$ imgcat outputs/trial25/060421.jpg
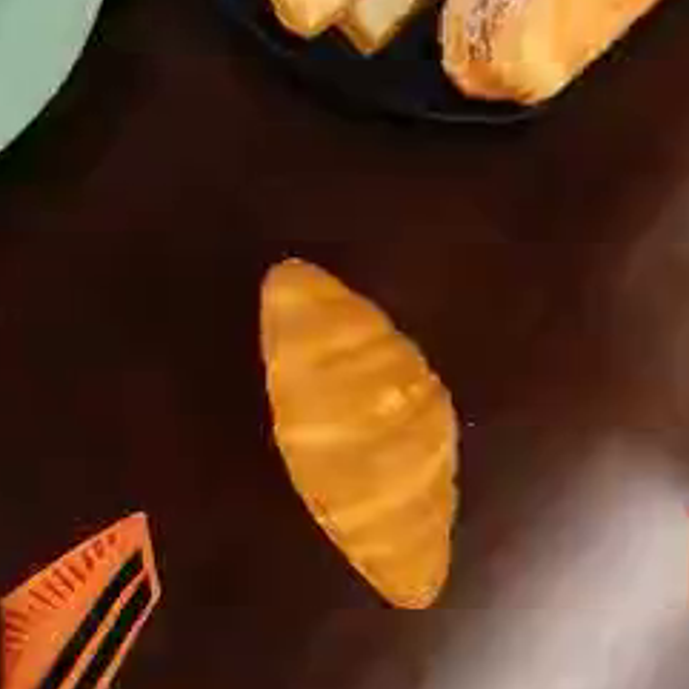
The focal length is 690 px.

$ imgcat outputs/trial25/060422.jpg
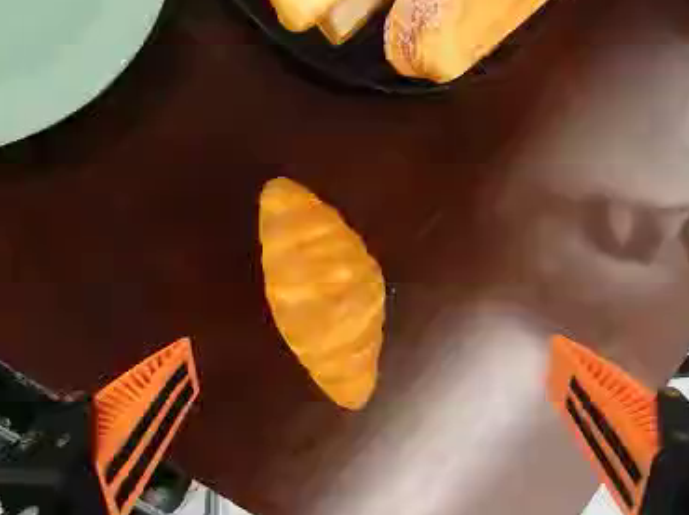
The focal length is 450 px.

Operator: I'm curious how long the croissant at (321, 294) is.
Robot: 4.9 inches
